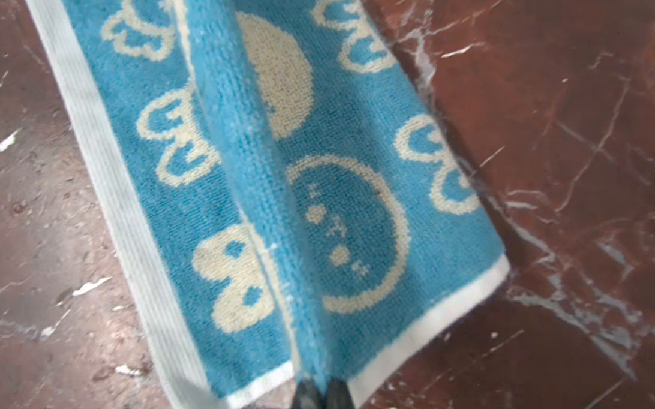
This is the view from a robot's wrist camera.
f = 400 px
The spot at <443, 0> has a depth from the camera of 18 centimetres.
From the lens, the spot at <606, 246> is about 17 centimetres away.
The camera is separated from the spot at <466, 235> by 17 centimetres.
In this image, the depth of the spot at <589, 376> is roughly 17 centimetres.
